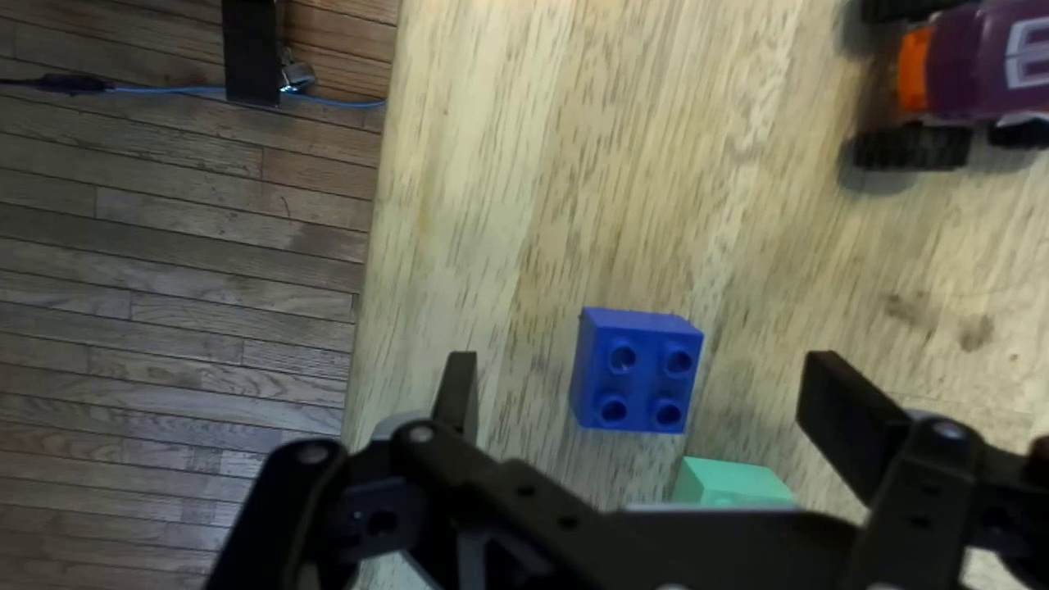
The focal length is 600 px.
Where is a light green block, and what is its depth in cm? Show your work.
Position in the image: (719, 484)
Edge pixels: (677, 479), (790, 493)
Size in pixels = √((790 - 677)² + (493 - 479)²) = 114 px
Physical size ≈ 3.5 cm
Distance from the camera = focal length · physical size / size in pixels = 600 · 3.5 / 114 = 18.4 cm
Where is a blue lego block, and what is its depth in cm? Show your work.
Position in the image: (639, 347)
Edge pixels: (628, 430), (643, 312)
Size in pixels = √((643 - 628)² + (430 - 312)²) = 119 px
Physical size ≈ 3.5 cm
Distance from the camera = focal length · physical size / size in pixels = 600 · 3.5 / 119 = 17.6 cm
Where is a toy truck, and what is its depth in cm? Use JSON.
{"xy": [974, 47], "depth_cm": 13.4}
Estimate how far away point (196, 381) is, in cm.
114.2
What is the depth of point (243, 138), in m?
1.022
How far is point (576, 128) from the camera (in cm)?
17.2
